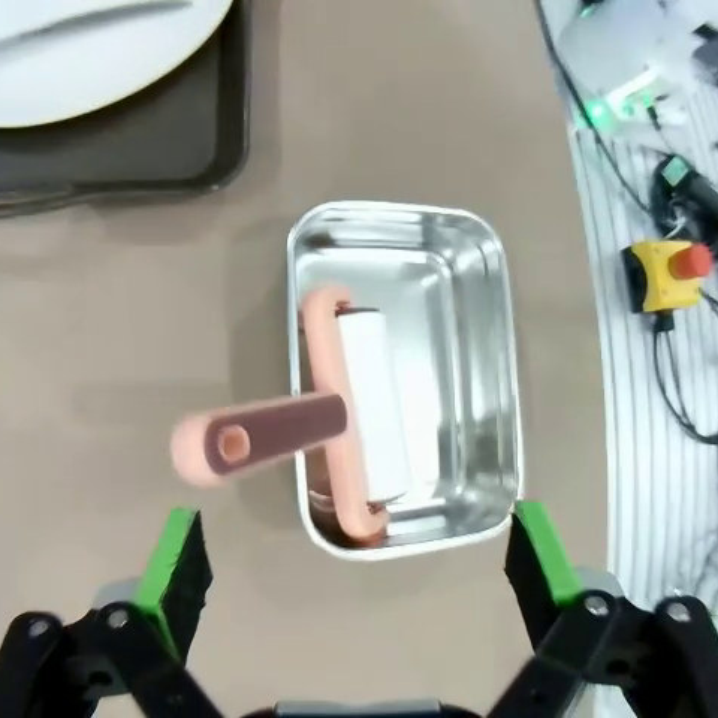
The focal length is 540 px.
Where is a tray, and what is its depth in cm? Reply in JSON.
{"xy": [428, 265], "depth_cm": 34.7}
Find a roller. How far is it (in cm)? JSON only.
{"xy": [352, 419], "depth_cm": 27.4}
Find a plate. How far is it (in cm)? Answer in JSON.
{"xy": [62, 75], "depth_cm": 27.3}
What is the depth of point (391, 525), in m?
0.308
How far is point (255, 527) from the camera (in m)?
0.308
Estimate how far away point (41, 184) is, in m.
0.285
